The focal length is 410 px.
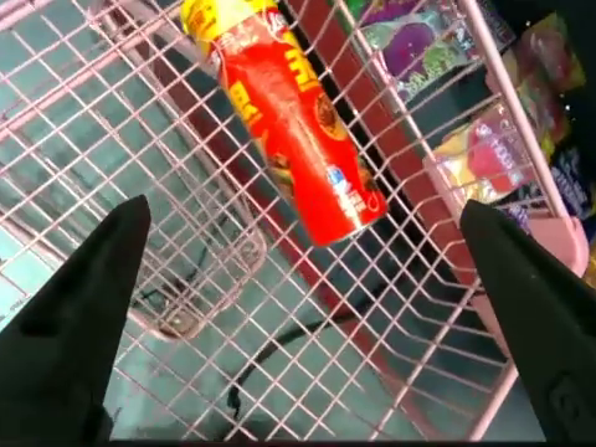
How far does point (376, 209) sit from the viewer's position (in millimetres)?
290

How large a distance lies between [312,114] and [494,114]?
13.45 inches

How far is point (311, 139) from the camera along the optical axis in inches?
10.82

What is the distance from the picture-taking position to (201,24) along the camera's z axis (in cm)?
27.2

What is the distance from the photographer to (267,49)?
269 mm

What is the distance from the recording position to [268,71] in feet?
0.884

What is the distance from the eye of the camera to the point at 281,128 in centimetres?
27.5

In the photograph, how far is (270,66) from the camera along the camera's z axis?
10.60 inches

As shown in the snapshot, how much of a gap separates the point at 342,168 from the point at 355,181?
14mm

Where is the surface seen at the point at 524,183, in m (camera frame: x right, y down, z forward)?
(0.293, -0.052, 0.539)

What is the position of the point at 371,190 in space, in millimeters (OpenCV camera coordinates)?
(52, -23, 290)

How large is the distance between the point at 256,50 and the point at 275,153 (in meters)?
0.068

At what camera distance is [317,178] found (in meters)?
0.278

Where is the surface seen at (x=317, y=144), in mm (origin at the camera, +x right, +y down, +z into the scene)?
(13, -53, 276)

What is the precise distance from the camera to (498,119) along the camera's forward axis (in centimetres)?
51.7
